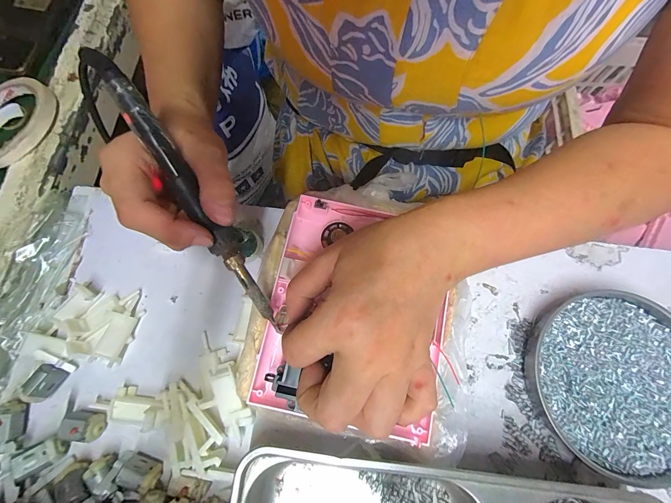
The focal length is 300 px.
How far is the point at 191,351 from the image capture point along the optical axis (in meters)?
0.261

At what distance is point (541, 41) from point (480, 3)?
0.041 metres

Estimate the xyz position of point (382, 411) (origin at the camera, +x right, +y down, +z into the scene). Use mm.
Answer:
(25, 85, 161)

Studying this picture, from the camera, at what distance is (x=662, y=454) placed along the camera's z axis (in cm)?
22.4

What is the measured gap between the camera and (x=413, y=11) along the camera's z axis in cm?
16.4

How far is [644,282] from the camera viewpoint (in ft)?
0.906

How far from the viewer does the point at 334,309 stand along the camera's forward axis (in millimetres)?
161

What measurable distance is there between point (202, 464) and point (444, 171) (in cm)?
35.1

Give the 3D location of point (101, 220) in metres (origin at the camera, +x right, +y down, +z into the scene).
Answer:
(-0.224, -0.030, 0.290)

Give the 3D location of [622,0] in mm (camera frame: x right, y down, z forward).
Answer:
(141, -123, 148)

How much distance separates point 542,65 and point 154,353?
34.8 cm

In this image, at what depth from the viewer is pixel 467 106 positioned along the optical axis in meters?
0.214

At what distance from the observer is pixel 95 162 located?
33.1cm

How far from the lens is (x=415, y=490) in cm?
22.4

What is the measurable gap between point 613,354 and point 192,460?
338 mm

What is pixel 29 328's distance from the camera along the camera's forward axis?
0.856 ft

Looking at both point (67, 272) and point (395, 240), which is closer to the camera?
point (395, 240)

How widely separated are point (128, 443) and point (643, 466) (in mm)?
392

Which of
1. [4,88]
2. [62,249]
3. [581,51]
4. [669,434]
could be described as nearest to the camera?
[581,51]

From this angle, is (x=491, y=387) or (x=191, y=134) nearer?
(x=191, y=134)

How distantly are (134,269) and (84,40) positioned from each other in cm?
26.7

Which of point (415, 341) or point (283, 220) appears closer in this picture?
point (415, 341)

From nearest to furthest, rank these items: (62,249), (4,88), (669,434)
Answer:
(669,434), (62,249), (4,88)
